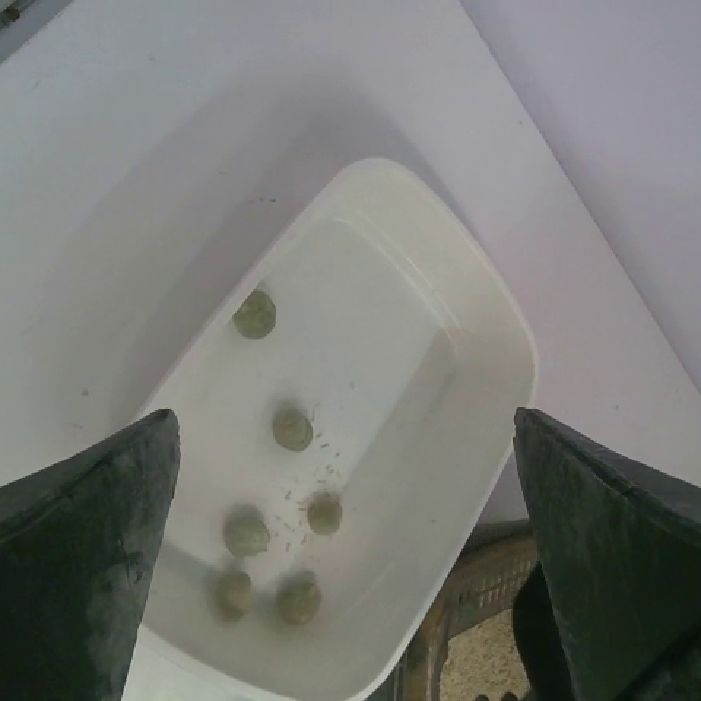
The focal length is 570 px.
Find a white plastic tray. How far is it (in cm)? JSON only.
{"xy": [399, 343], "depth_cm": 51.3}
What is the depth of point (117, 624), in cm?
11.1
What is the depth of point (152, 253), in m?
0.388
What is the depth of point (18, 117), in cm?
34.0
